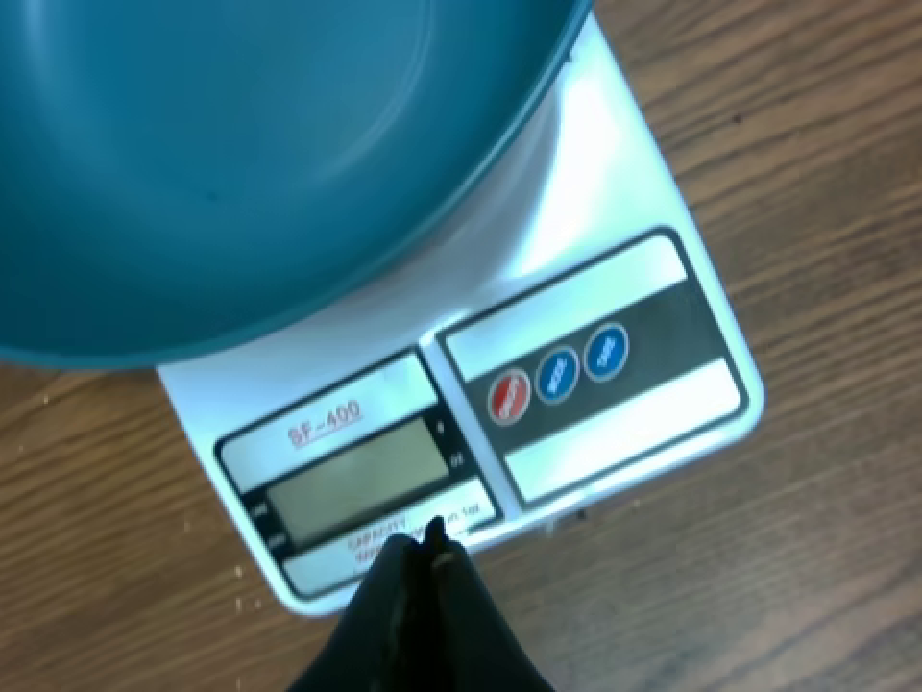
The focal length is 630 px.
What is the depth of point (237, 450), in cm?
18.0
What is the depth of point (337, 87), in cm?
16.2
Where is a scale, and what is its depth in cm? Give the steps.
Position in the image: (531, 371)
Edge pixels: (197, 452), (689, 216)
Size in pixels = sqrt((689 - 197)**2 + (452 - 216)**2) = 546 px
True size ~ 15.1 cm
Depth = focal length * true size / size in pixels = 630 * 15.1 / 546 = 17.4 cm
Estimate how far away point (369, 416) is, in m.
0.175
